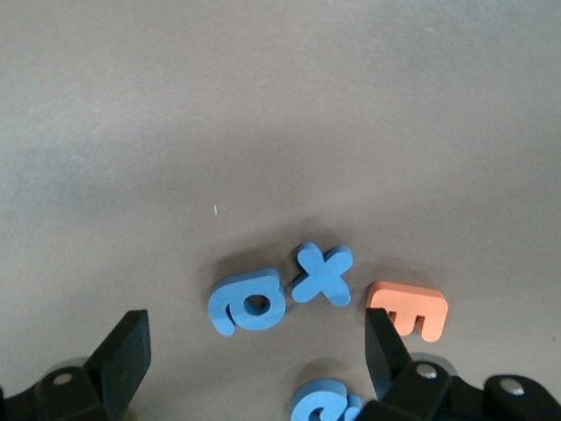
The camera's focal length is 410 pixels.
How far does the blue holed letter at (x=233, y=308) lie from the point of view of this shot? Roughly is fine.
17 centimetres

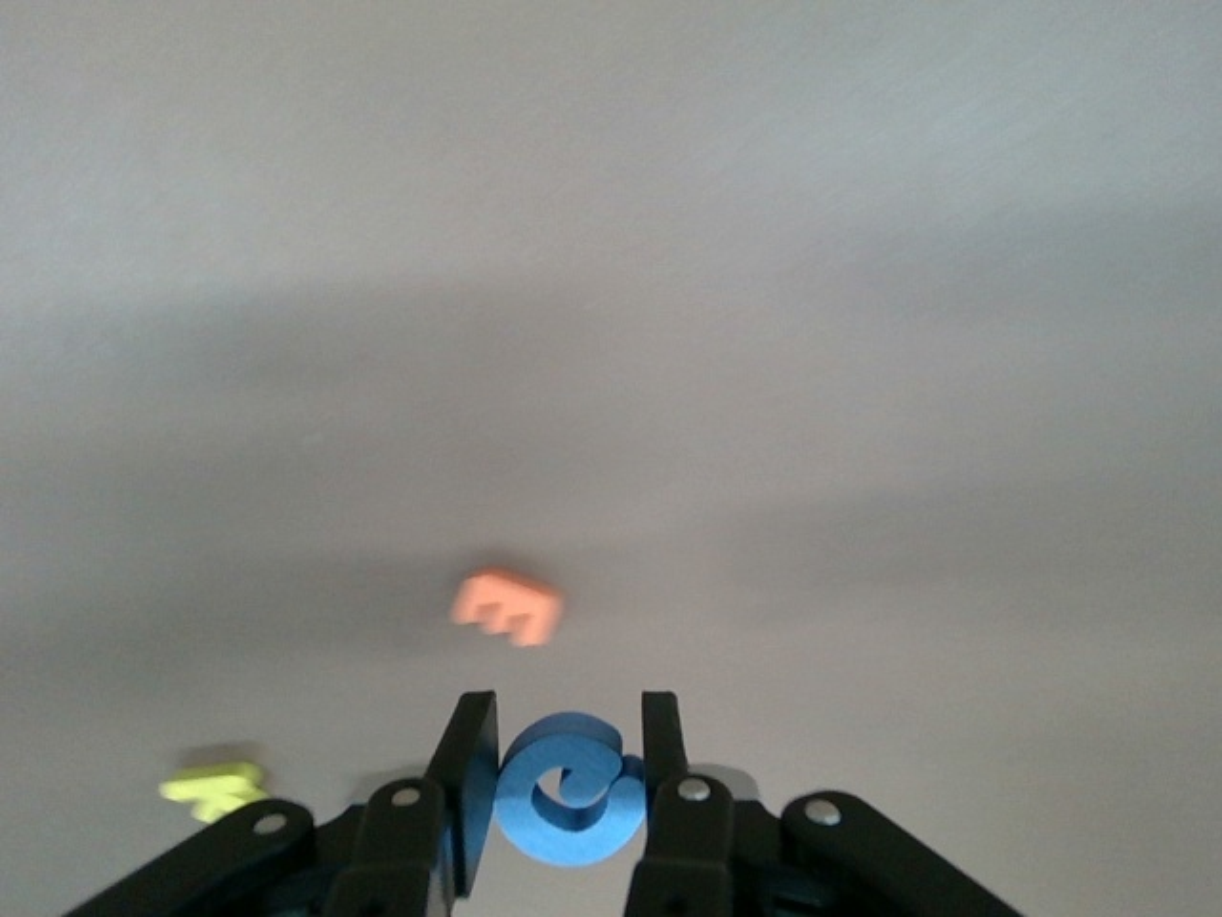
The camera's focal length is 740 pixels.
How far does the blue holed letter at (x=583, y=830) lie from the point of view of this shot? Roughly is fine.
15 centimetres

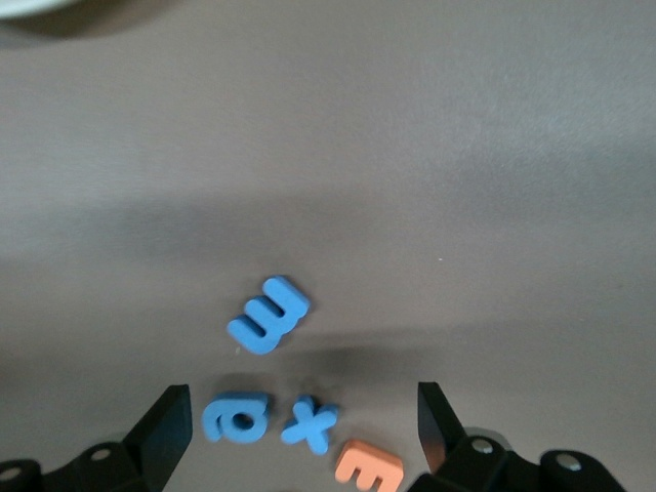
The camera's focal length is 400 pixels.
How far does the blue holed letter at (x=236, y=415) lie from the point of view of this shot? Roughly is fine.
20 centimetres

